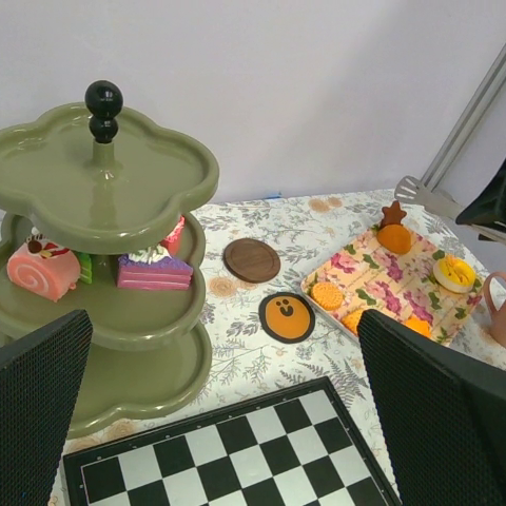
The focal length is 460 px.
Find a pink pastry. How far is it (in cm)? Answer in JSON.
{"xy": [45, 273], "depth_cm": 39.9}
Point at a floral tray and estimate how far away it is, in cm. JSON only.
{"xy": [384, 279], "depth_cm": 73.3}
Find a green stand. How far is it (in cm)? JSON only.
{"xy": [101, 183], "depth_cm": 37.8}
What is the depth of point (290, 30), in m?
0.606
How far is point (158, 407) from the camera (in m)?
0.495
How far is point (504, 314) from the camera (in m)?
0.674
